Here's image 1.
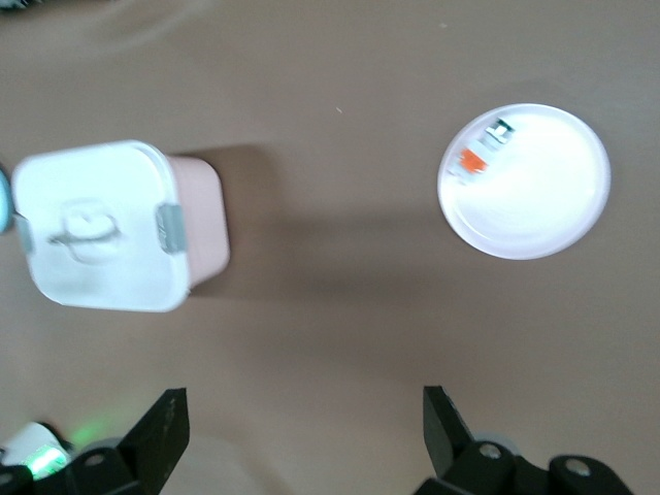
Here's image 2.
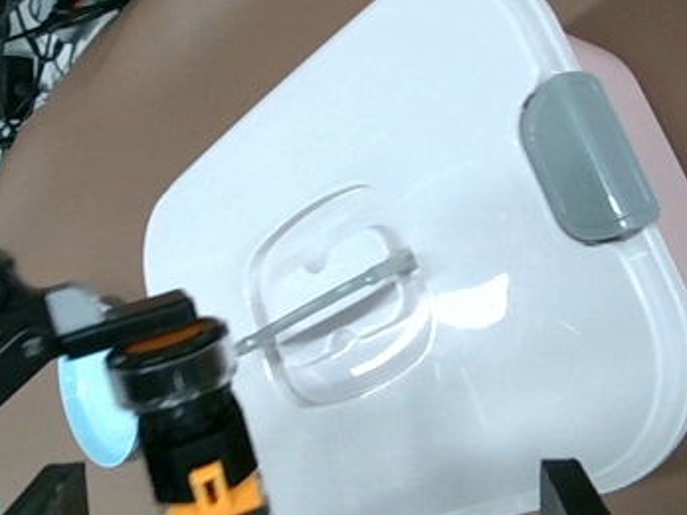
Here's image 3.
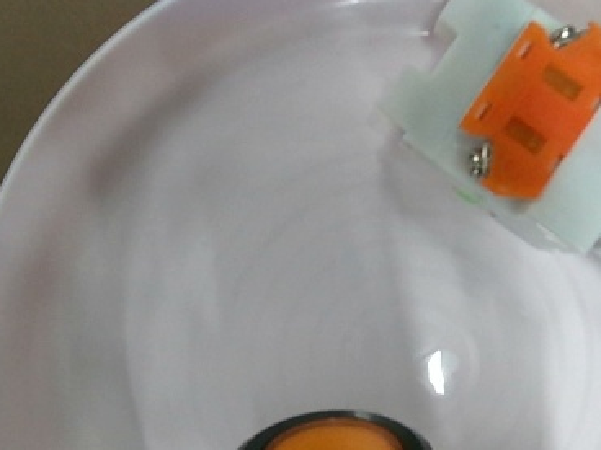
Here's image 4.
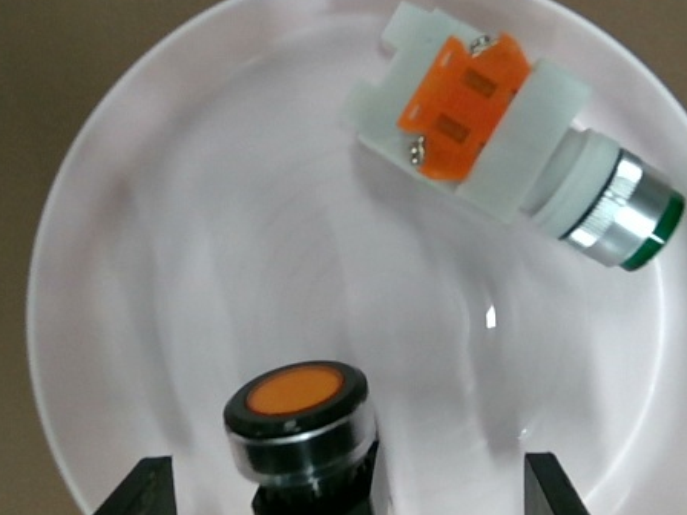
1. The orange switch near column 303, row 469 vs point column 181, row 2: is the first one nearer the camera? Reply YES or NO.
YES
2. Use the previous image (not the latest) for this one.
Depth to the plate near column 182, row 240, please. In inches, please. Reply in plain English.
Looks like 6 in.
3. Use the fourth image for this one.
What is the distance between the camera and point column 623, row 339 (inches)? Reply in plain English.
6 in or so.
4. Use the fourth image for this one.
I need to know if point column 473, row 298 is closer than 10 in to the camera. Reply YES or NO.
YES
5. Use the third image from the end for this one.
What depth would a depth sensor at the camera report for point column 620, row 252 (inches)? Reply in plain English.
That's 11 in.
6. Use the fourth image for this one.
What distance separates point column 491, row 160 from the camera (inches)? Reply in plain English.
Roughly 5 in.
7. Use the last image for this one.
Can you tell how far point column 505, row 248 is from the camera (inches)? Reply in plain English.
Roughly 6 in from the viewpoint.
